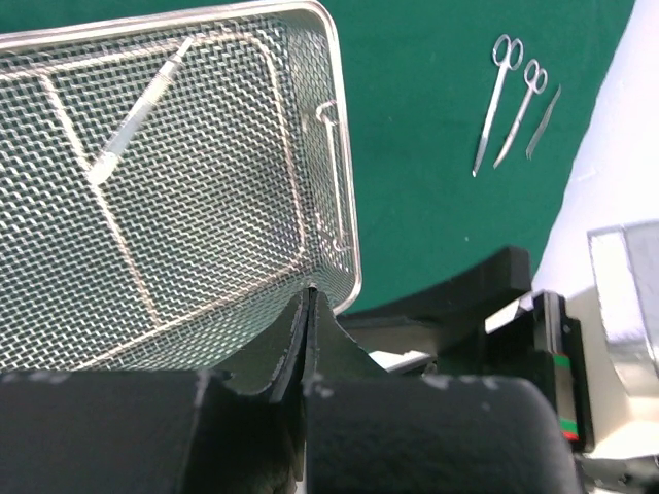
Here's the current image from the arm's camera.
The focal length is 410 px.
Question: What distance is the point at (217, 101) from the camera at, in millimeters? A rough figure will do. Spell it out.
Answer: Three hundred three millimetres

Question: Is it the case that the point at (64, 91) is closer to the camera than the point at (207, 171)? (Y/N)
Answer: Y

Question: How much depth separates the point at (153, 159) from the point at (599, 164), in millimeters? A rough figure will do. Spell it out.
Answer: Three hundred eighty-six millimetres

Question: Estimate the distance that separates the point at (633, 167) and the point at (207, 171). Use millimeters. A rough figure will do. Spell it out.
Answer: Six hundred seventy-three millimetres

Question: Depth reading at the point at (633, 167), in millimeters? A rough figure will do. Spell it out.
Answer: Six hundred forty-two millimetres

